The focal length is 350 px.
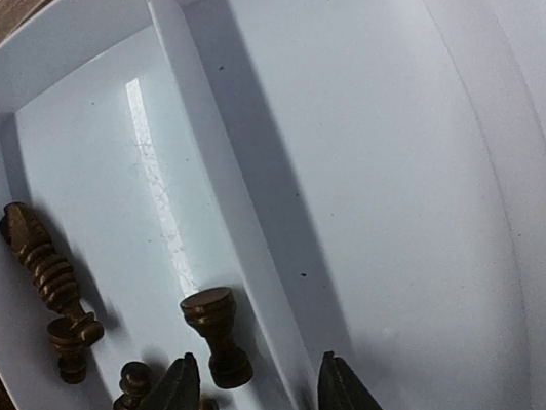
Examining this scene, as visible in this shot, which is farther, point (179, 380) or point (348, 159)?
point (348, 159)

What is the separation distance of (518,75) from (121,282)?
15.7 centimetres

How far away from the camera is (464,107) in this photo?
98 mm

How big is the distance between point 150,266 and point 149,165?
34 millimetres

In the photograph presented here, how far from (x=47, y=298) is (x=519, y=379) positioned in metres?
0.177

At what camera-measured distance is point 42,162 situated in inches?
4.68

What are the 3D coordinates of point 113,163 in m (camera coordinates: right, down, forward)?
(-0.056, -0.014, 0.114)

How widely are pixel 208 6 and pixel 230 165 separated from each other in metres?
0.057

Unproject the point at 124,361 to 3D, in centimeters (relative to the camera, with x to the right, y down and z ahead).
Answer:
(-5.7, 6.1, 11.9)

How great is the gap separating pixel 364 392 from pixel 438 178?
66 mm

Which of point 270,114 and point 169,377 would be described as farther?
point 270,114

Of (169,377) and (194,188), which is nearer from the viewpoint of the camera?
(169,377)

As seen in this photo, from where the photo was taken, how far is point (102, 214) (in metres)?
0.116

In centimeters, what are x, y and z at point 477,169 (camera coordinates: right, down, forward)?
(6.5, -1.1, 9.9)

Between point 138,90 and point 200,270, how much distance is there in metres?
0.065

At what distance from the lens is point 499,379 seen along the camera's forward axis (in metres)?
0.101

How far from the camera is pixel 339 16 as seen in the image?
0.101 meters

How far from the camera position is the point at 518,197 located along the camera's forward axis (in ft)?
0.319

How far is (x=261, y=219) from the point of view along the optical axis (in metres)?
0.108

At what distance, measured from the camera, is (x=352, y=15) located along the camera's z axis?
10.1cm

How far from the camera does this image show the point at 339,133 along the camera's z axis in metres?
0.104
